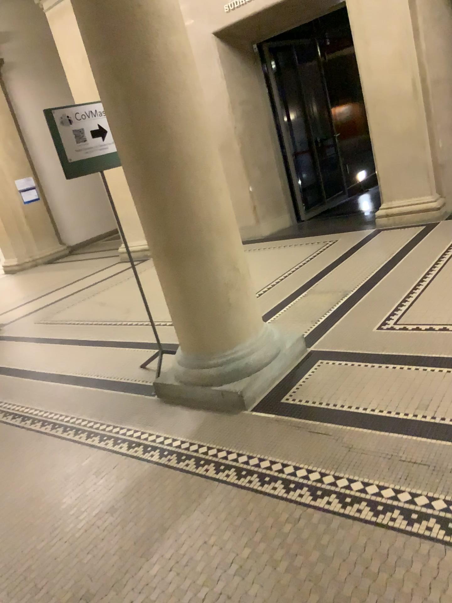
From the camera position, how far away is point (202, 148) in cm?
265

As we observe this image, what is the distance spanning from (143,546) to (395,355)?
1686 mm

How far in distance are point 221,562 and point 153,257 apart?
161 cm

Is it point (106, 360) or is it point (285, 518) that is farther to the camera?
point (106, 360)

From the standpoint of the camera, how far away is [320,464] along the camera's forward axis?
2.14 m

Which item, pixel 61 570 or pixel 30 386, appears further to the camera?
pixel 30 386

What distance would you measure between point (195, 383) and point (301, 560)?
137 centimetres

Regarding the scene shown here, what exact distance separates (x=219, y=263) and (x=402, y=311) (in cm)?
143

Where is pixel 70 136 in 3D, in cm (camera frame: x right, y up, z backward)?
(-92, 95, -301)

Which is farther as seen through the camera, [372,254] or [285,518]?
[372,254]

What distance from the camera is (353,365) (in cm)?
288

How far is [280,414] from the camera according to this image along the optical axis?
103 inches

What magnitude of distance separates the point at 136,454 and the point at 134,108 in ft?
5.78

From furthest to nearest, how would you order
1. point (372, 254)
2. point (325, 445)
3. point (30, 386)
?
point (372, 254), point (30, 386), point (325, 445)

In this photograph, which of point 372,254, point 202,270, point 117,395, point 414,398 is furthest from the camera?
point 372,254

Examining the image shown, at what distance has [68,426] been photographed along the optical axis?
10.3 feet

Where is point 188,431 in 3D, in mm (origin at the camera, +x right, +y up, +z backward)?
(-195, -726, -2684)

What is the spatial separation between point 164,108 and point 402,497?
2.04 m

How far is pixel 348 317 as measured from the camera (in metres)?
3.55

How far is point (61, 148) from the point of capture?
9.77 ft

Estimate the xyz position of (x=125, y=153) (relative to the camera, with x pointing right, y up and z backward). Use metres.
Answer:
(-0.53, 0.75, -2.65)

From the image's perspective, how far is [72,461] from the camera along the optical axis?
2.71m

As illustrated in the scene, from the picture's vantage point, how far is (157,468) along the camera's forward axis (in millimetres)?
2439
